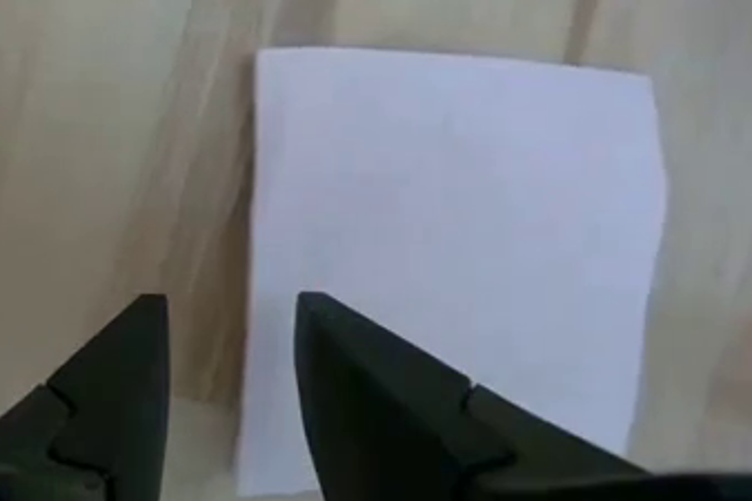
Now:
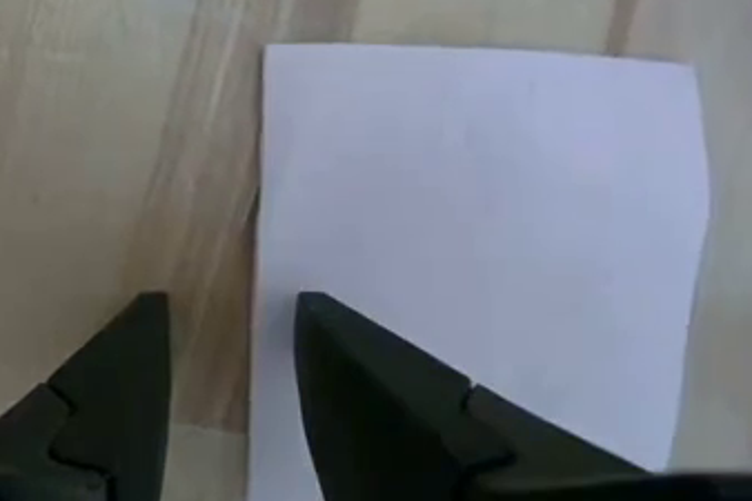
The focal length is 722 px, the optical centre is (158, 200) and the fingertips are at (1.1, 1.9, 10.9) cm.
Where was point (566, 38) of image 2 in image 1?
[530, 48]
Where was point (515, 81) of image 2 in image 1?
[488, 88]
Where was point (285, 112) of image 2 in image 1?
[278, 114]
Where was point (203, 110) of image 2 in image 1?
[193, 111]
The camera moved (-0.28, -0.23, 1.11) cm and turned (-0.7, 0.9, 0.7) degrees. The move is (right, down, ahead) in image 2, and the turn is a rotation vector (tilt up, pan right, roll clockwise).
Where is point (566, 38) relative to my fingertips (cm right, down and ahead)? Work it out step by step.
Match in image 1: (530, 48)
Lens distortion: small
With the camera's turn undone = (530, 48) rotated by (0.7, -0.9, -0.7) degrees = (515, 36)
Shift in x = 515 - 566 = -51 px
Pixels from centre = 515 - 158 = 357 px
Depth = (focal length * move right - pixels from centre * move ahead) / shift = (722 * (-0.28) - 357 * 1.11) / (-51) = (-202.16 - 396.27) / (-51) = -598.43 / (-51) = 11.7 cm
Right of the camera = (x - centre x) * depth / focal length = (566 - 158) * 11.7 / 722 = 6.6 cm
Down from the camera = (y - centre y) * depth / focal length = (38 - 200) * 11.7 / 722 = -2.6 cm
Offset = (right, down, depth) - fingertips = (6.6, -2.6, 11.7) - (1.1, 1.9, 10.9) = (5.5, -4.5, 0.8) cm
Between the fingers? no
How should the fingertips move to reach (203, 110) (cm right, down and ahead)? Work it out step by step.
Match in image 1: (193, 111)
Lens distortion: small
With the camera's turn undone = (193, 111) rotated by (0.7, -0.9, -0.7) degrees = (181, 102)
Shift in x = 181 - 203 = -22 px
Pixels from centre = 181 - 158 = 23 px
Depth = (focal length * move right - pixels from centre * move ahead) / shift = (722 * (-0.28) - 23 * 1.11) / (-22) = (-202.16 - 25.53) / (-22) = -227.69 / (-22) = 10.3 cm
Right of the camera = (x - centre x) * depth / focal length = (203 - 158) * 10.3 / 722 = 0.6 cm
Down from the camera = (y - centre y) * depth / focal length = (110 - 200) * 10.3 / 722 = -1.3 cm
Offset = (right, down, depth) - fingertips = (0.6, -1.3, 10.3) - (1.1, 1.9, 10.9) = (-0.5, -3.2, -0.6) cm
Between the fingers? no
